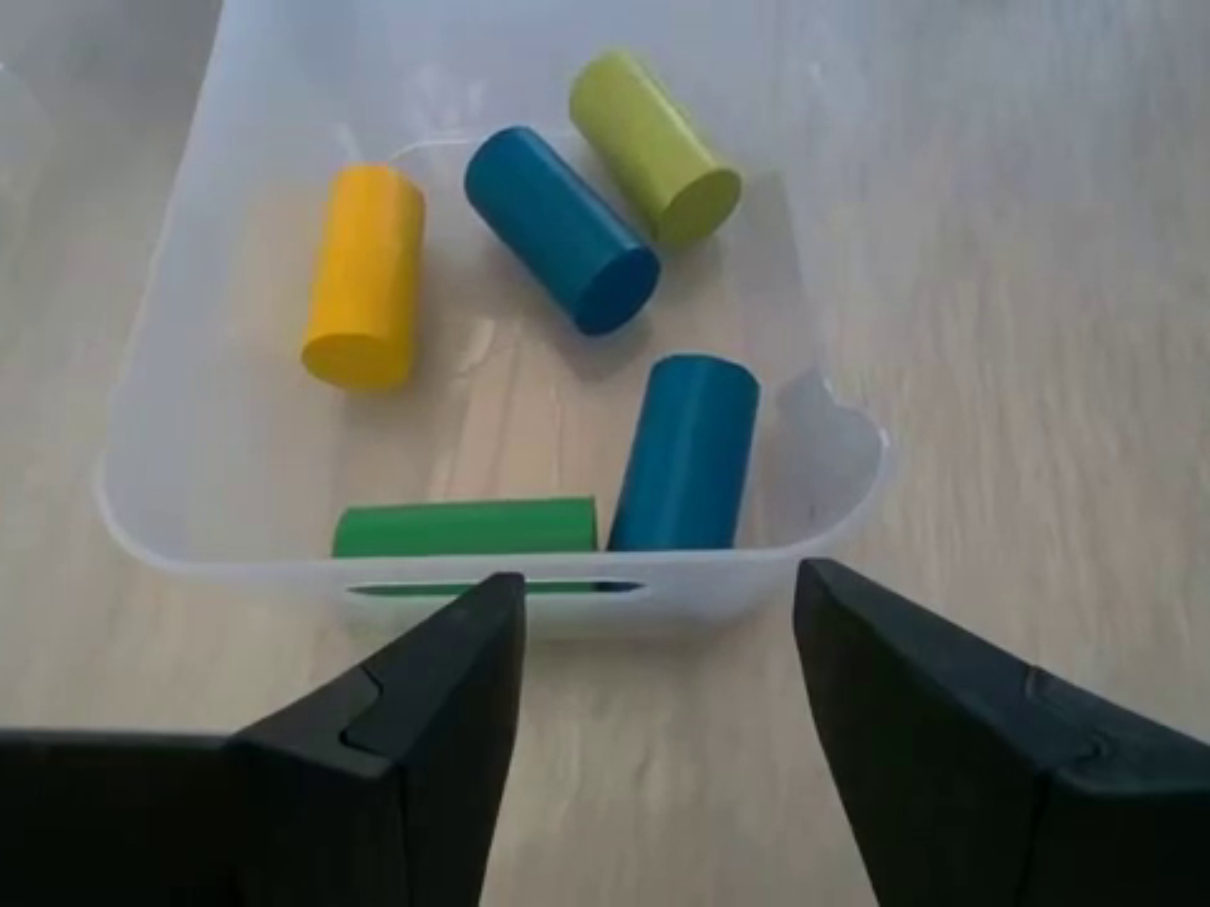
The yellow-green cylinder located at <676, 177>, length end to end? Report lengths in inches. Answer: Somewhere around 2.5 inches.
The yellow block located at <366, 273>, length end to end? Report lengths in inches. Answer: Somewhere around 2.6 inches.
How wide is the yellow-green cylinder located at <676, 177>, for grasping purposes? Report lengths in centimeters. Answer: Approximately 2.6 centimeters.
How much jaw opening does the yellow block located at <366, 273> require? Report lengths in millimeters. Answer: Best guess: 27 millimeters.
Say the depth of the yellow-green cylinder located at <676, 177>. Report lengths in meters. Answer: The yellow-green cylinder located at <676, 177> sits about 0.226 meters away.
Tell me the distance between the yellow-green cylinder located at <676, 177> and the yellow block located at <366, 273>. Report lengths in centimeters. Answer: Around 8.9 centimeters.
